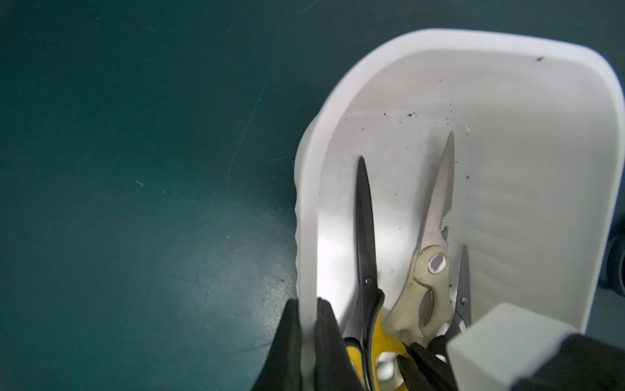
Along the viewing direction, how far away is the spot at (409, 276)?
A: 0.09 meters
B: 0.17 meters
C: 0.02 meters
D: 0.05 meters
B
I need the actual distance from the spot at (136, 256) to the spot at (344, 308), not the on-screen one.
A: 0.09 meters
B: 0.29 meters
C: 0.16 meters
C
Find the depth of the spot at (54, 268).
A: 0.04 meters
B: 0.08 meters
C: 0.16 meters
C
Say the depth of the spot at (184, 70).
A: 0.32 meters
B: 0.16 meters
B
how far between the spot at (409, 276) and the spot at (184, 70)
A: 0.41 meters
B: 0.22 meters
B
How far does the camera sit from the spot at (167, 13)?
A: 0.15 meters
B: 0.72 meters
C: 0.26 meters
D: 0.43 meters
A
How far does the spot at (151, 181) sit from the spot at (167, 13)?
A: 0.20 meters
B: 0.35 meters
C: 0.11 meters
C
